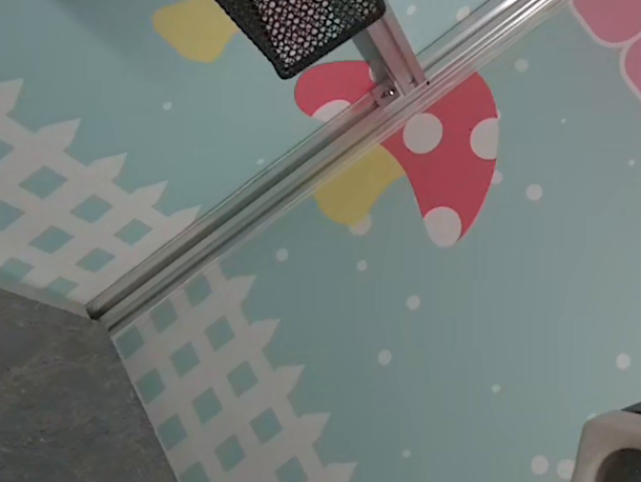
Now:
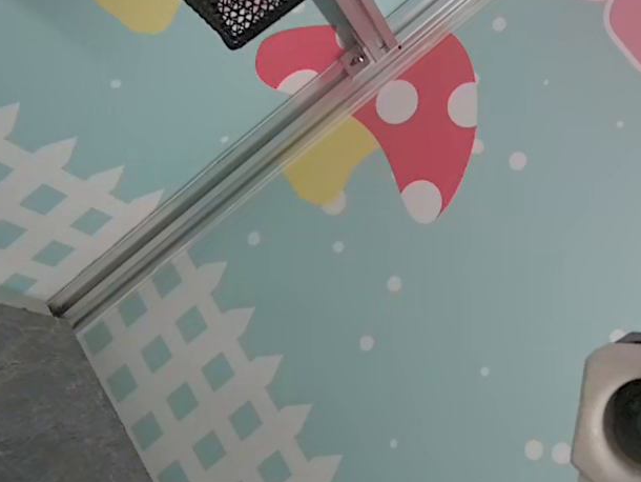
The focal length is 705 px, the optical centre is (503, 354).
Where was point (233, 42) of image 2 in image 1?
[285, 73]
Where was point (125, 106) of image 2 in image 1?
[173, 127]
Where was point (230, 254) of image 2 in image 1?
[259, 268]
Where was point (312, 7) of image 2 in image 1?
[351, 44]
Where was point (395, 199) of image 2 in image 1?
[417, 223]
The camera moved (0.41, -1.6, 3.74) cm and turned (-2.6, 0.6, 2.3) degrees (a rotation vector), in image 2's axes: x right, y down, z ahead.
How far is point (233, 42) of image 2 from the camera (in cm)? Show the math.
In image 1: (285, 73)
Lens distortion: small, but non-square pixels can throw off triangulation
Estimated depth ≈ 42.4 cm
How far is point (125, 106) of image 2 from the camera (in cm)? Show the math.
In image 1: (173, 127)
Lens distortion: small, but non-square pixels can throw off triangulation
Estimated depth ≈ 62.9 cm
